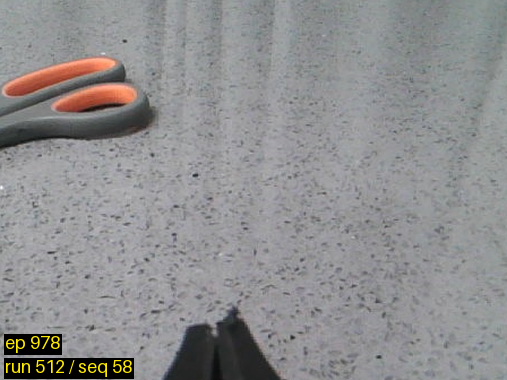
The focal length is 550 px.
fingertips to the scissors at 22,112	20 cm
